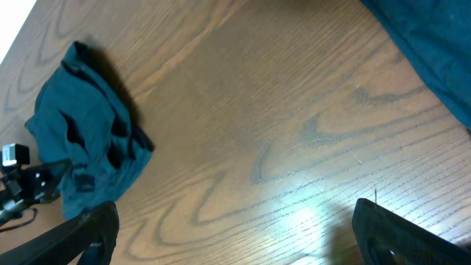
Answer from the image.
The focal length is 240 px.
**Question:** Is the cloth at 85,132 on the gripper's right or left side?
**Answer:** Left

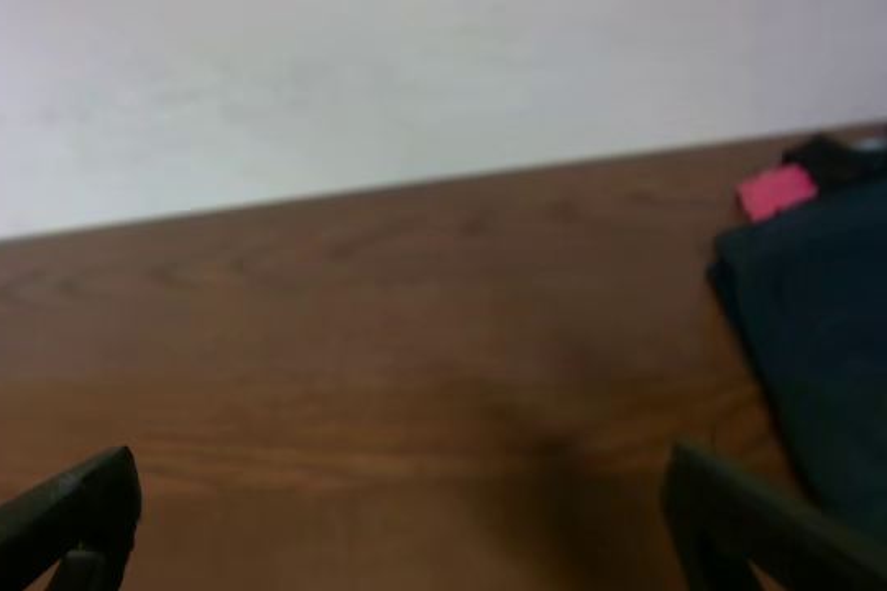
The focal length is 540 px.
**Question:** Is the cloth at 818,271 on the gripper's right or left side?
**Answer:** Right

